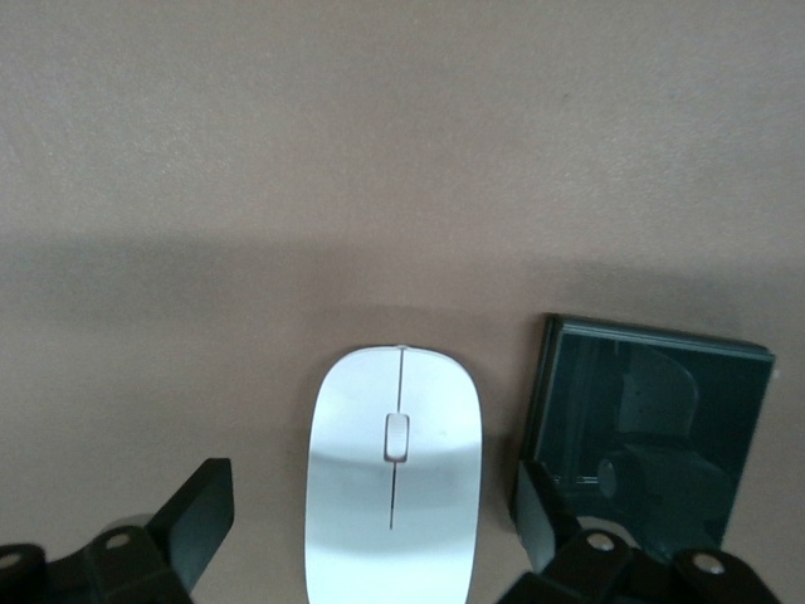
- How far are you from the black phone @ <654, 427>? Measure from the fingertips. Tell me briefly.
- The separation between the fingertips and the black phone @ <654, 427> measures 94 mm.
- How long is a straight line from the fingertips to the white mouse @ <396, 466>? Tell me briefly.
- The Euclidean distance from the gripper fingertips to the white mouse @ <396, 466> is 19 mm.
